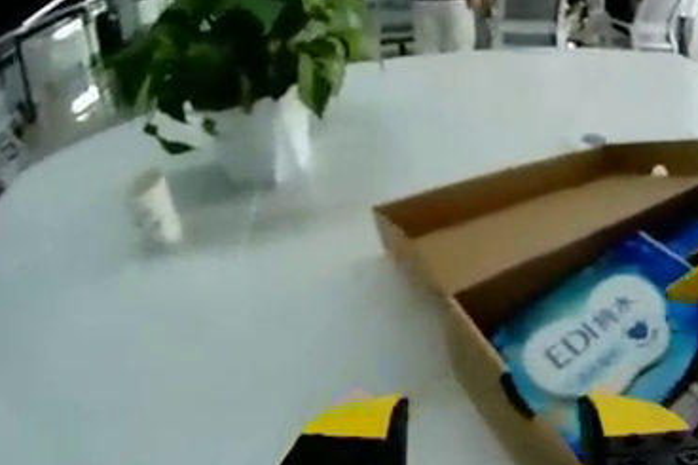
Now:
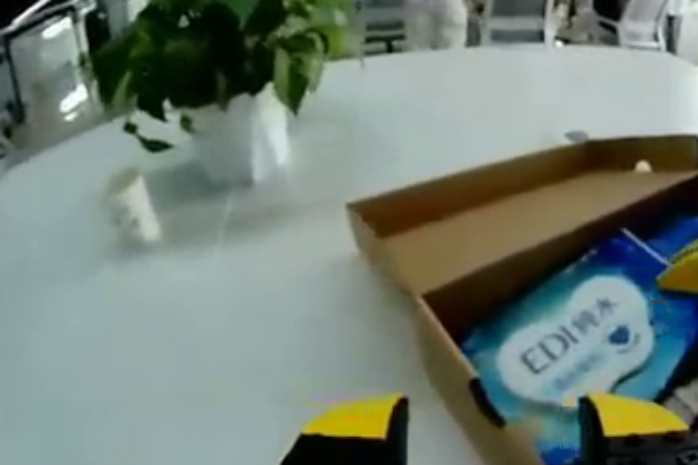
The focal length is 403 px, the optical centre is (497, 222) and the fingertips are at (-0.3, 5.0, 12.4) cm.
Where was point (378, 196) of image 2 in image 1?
[404, 199]
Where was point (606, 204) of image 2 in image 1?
[623, 208]
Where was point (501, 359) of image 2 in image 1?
[526, 355]
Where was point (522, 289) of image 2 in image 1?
[545, 288]
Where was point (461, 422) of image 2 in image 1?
[487, 416]
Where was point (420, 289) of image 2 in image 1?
[452, 289]
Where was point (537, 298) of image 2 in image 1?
[559, 297]
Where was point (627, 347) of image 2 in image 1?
[646, 341]
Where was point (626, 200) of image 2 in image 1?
[643, 204]
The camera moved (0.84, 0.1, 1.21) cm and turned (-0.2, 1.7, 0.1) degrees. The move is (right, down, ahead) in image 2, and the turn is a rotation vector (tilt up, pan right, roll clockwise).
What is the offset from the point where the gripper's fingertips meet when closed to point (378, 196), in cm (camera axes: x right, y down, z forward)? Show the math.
In image 1: (404, 199)
Lens distortion: too large to triangulate
Depth ≈ 35.1 cm
Right of the camera ≈ -10.7 cm
Down from the camera ≈ -2.4 cm
Offset = (right, down, depth) − fingertips = (-10.7, -2.4, 35.1) − (-0.3, 5.0, 12.4) = (-10.4, -7.4, 22.7) cm
Would the fingertips close on that exact spot? no
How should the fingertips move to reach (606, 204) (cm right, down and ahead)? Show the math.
In image 1: (623, 208)
Lens distortion: small
Corrected for the turn = (623, 208) rotated by (0.2, -1.7, -0.1) degrees = (610, 207)
Shift in x = 610 − 606 = 4 px, too small to triangulate
Depth ≈ 32.1 cm
Right of the camera = (x − centre x) × depth ÷ focal length = (606 − 497) × 32.1 ÷ 403 = 8.7 cm
Down from the camera = (y − centre y) × depth ÷ focal length = (204 − 222) × 32.1 ÷ 403 = -1.4 cm
Offset = (right, down, depth) − fingertips = (8.7, -1.4, 32.1) − (-0.3, 5.0, 12.4) = (9.0, -6.4, 19.7) cm
Would the fingertips close on that exact spot? no
